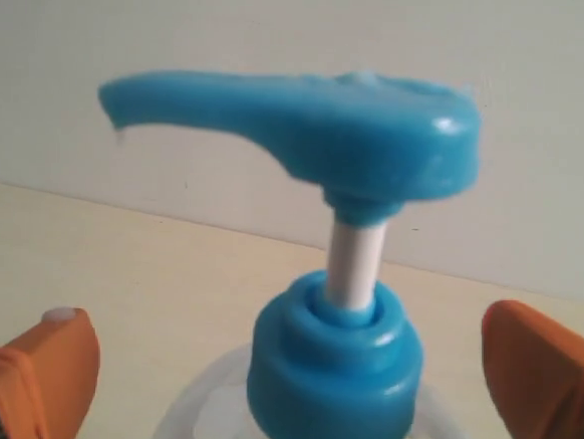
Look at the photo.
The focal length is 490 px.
pixel [463, 154] depth from viewpoint (centimeters) = 7.5
deeper object, pixel [308, 316] vs pixel [498, 149] = pixel [498, 149]
pixel [347, 304] observed depth (centimeters) = 9.3
pixel [128, 253] distance to camera (centimeters) = 49.7
pixel [576, 309] camera distance (centimeters) = 47.2
camera depth of pixel [582, 187] (centimeters) = 43.5
pixel [463, 154] / pixel [498, 149] distance (centimeters) = 39.8
d(pixel [308, 316], pixel [576, 309]) (centimeters) = 46.3
